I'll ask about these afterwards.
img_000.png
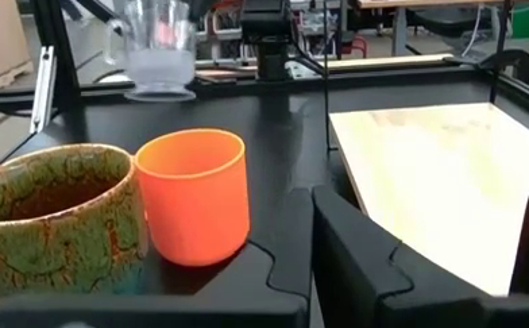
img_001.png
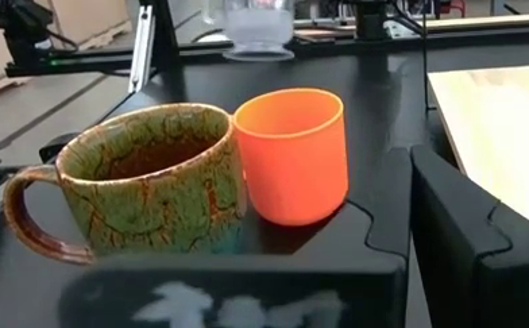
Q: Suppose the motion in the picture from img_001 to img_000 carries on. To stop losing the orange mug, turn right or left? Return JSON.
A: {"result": "left"}
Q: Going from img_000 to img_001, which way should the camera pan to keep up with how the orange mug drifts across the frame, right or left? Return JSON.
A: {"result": "right"}
